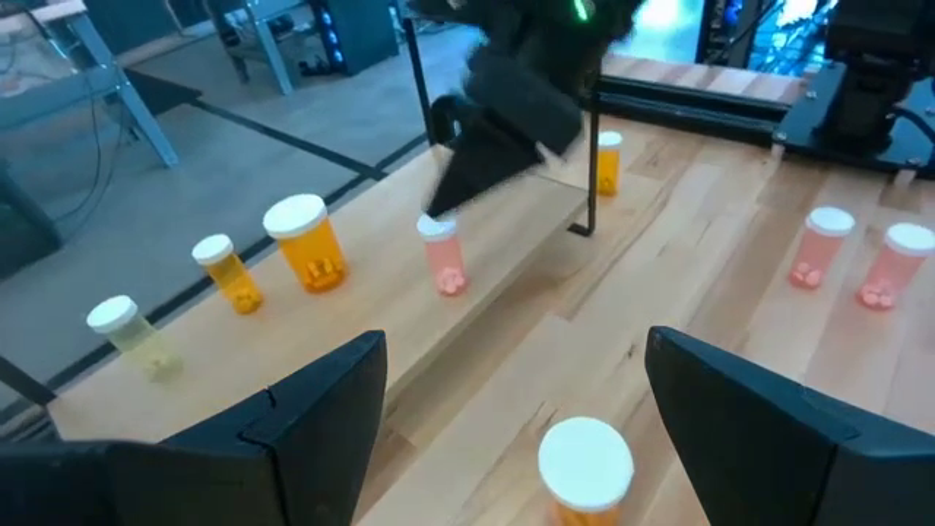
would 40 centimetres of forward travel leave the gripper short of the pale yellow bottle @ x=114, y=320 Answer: nope
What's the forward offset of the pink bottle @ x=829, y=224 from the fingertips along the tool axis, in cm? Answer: ~22.5 centimetres
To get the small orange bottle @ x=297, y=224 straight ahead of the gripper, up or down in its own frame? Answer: down
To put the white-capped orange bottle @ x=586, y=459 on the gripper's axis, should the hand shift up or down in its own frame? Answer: down
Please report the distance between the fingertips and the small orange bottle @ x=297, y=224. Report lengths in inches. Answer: ~10.4 inches
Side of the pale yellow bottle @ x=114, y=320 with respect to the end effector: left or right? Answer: left
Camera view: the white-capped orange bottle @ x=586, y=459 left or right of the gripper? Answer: right
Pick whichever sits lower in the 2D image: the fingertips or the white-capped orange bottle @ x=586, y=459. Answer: the white-capped orange bottle @ x=586, y=459
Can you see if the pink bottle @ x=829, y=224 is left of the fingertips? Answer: nope
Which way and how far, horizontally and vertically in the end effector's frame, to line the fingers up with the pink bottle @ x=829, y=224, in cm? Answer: right by 24.1 centimetres; down by 2.9 centimetres
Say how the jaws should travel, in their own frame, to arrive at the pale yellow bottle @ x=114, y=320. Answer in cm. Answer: left by 23.6 centimetres; down by 7.7 centimetres; forward by 16.8 centimetres
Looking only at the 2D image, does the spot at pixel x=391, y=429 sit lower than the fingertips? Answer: yep
